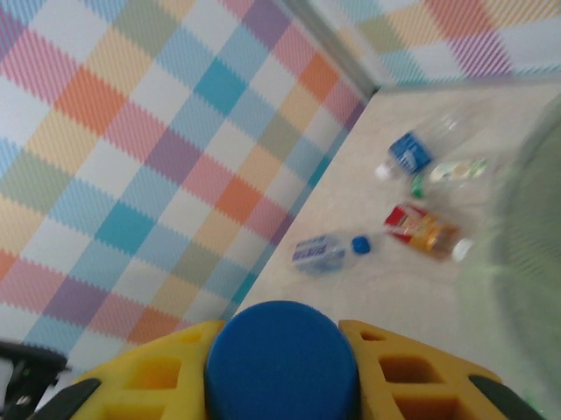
### Which is nearer to the camera, would you say: pixel (150, 232) or pixel (51, 124)?
pixel (51, 124)

### How far does pixel (62, 257) lie from the point of view of this shot (centimetres)? Digits only.
64.7

### the depth at pixel (312, 18) (centimetres)? Digits only.
74.5

### Let me check the distance from pixel (59, 52) to pixel (402, 257). Give it in centimetres. Digits only.
65.7

### Is pixel (435, 95) at a shallower depth than pixel (59, 52)? Yes or no?
no

